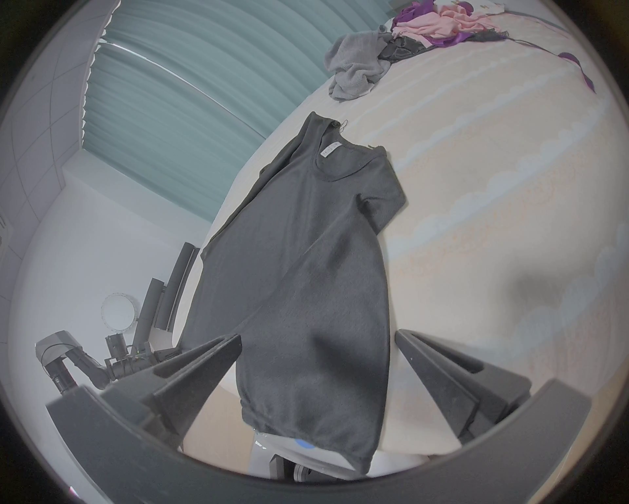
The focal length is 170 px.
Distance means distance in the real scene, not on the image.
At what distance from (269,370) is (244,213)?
37.2 centimetres

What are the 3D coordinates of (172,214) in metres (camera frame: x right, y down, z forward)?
(-1.990, -0.529, 1.930)

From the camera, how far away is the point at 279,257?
0.200 metres

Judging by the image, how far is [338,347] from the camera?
9.7 centimetres

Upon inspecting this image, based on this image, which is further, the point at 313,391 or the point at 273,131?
the point at 273,131

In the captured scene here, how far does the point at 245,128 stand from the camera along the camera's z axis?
1318 millimetres

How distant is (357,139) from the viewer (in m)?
0.197

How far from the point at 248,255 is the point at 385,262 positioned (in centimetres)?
22.4

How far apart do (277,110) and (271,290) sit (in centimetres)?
165.4

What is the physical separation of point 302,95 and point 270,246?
5.108 ft

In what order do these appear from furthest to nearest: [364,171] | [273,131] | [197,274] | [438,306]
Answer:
[273,131] → [197,274] → [364,171] → [438,306]

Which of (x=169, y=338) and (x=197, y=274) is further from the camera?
(x=169, y=338)

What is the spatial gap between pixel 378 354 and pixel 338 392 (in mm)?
34

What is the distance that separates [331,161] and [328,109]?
301 millimetres

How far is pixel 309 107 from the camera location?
58.7 centimetres

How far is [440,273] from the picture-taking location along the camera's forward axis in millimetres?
80

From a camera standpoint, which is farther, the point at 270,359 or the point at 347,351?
the point at 270,359

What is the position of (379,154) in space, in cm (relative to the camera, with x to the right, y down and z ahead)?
(6.5, -9.6, 14.7)

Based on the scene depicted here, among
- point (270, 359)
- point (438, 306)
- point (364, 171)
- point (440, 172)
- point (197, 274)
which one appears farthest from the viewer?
point (197, 274)

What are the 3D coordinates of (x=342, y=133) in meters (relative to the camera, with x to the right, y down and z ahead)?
(0.045, -0.189, 0.235)

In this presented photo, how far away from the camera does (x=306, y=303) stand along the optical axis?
12.7 cm

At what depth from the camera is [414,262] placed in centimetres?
9.3

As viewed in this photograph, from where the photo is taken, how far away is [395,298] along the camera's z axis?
93mm
